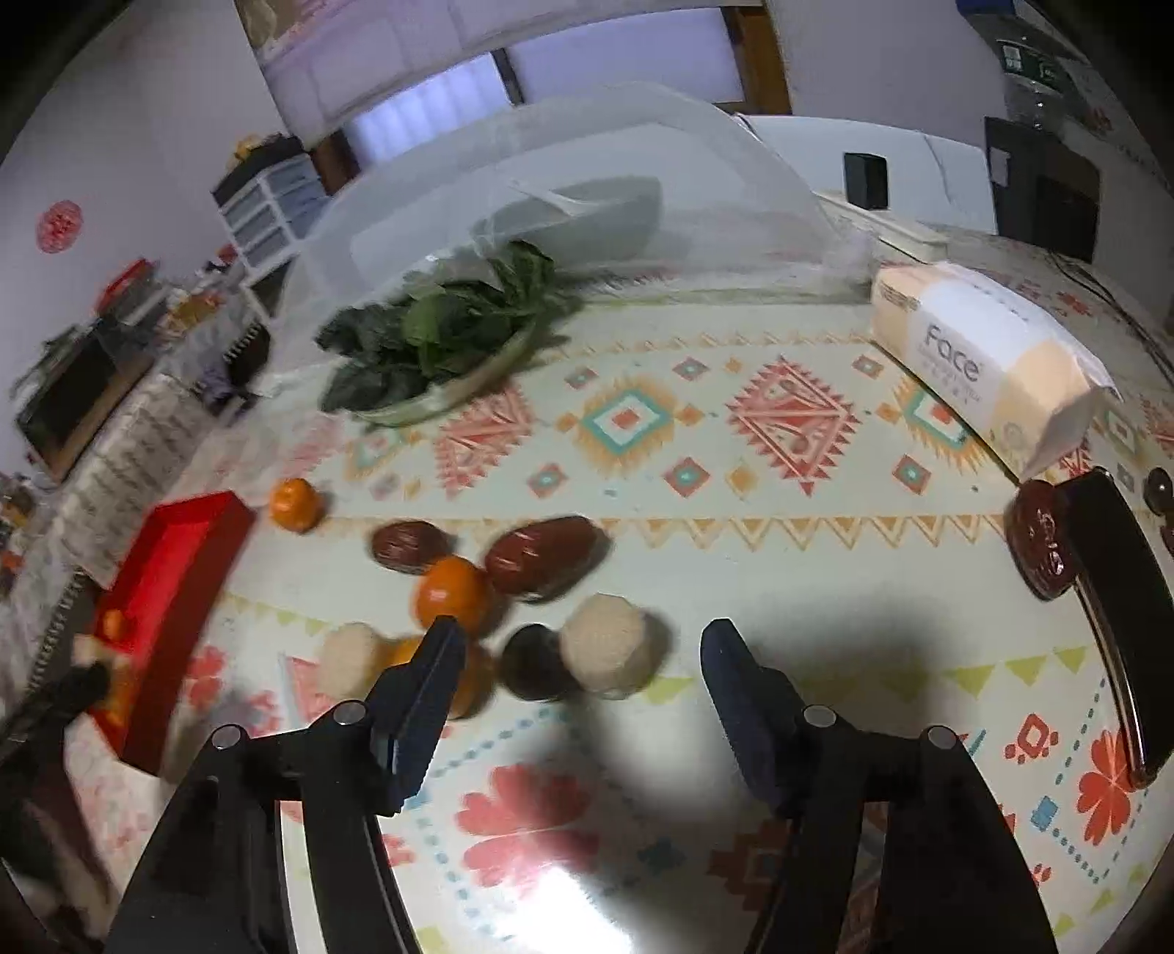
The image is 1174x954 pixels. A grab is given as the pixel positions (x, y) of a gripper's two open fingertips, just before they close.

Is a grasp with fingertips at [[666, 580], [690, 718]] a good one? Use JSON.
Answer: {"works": false, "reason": "slips"}

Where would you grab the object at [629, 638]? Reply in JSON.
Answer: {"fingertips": [[578, 593], [580, 729]]}

